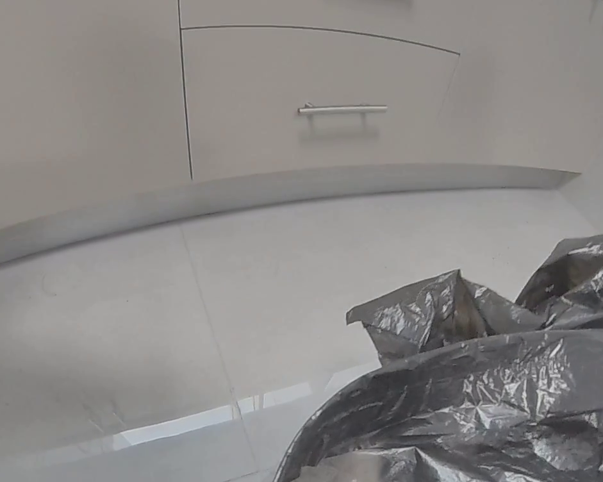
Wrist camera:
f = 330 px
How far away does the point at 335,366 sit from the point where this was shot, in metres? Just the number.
0.436
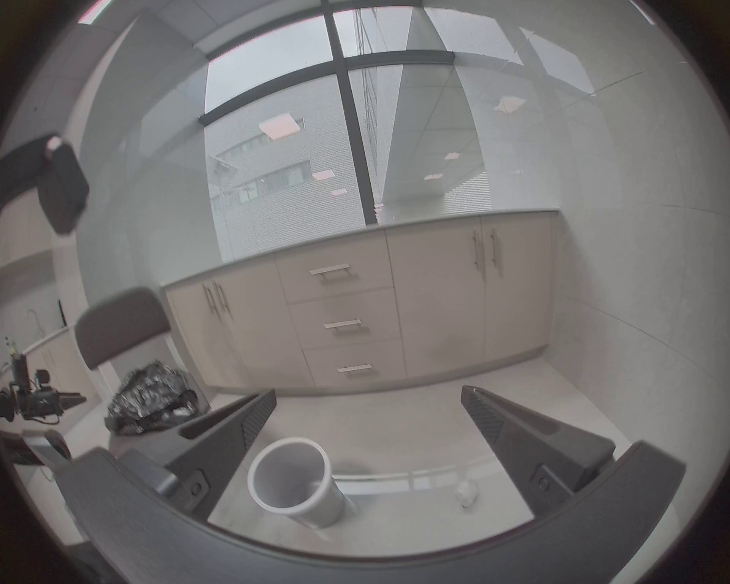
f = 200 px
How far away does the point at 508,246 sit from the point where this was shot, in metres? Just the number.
0.667
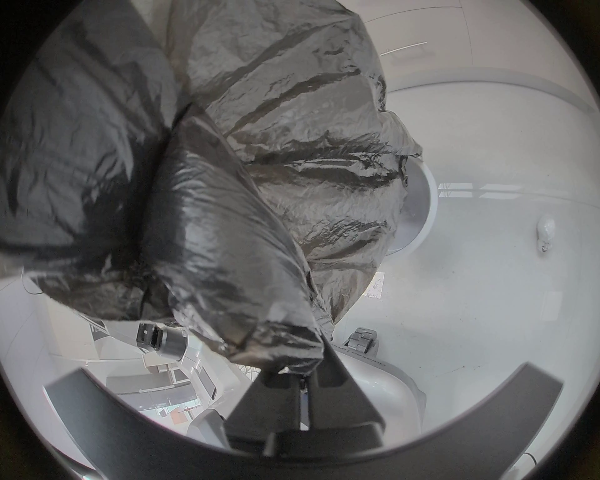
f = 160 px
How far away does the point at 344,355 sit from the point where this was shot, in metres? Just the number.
0.299
